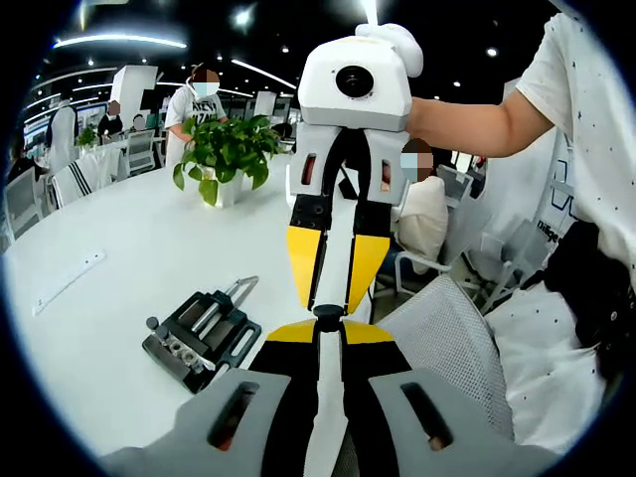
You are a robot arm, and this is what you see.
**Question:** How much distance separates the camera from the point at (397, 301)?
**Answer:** 1.171 m.

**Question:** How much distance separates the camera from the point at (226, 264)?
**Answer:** 0.400 m.

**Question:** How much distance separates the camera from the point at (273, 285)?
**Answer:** 0.382 m.

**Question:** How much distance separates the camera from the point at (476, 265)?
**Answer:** 1.406 m.

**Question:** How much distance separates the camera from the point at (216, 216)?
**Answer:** 0.571 m.

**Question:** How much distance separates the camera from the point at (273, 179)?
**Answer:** 1.025 m.

